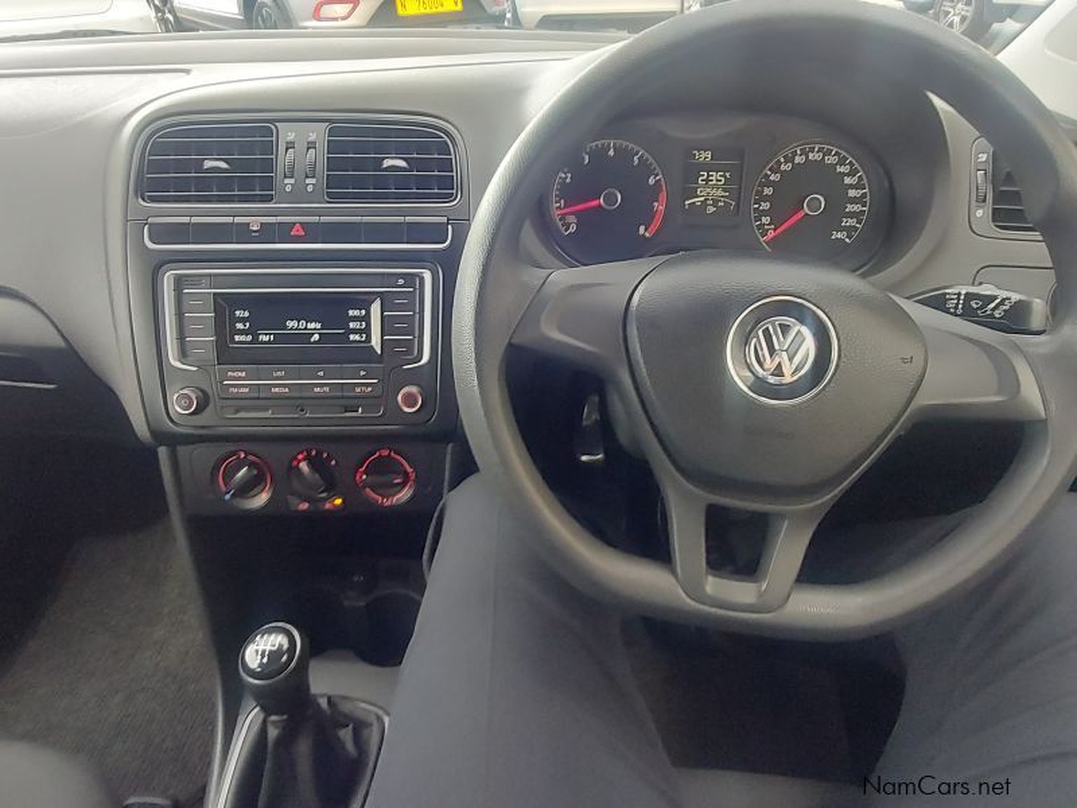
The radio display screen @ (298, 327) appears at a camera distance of 1244 mm.
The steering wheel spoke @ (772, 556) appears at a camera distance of 1016 mm.
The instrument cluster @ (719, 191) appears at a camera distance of 1225 mm.
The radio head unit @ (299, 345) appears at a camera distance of 1245 mm.
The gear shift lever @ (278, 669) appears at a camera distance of 1206 mm.
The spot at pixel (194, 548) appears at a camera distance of 1387 mm.
